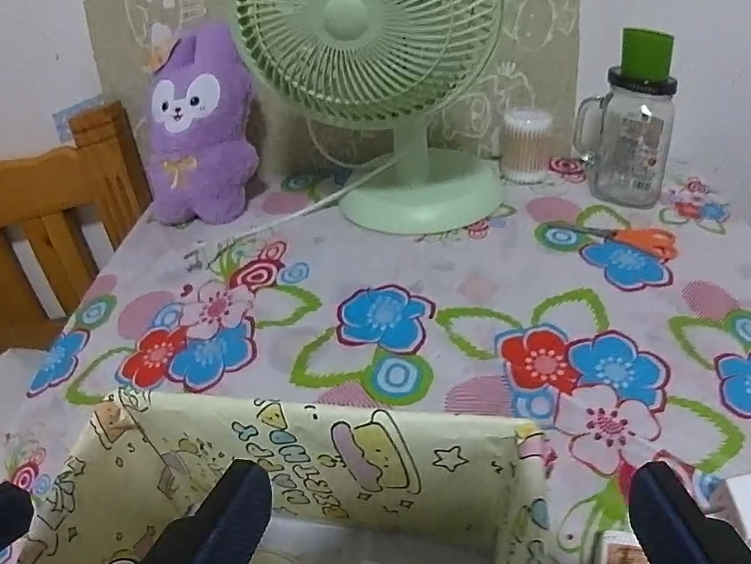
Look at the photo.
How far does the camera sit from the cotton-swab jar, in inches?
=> 20.4 inches
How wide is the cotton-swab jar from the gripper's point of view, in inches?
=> 2.2 inches
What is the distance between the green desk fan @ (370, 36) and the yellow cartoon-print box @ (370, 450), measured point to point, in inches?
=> 11.1 inches
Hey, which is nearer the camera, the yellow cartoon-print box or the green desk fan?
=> the yellow cartoon-print box
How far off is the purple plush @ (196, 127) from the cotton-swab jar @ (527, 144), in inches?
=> 13.8 inches
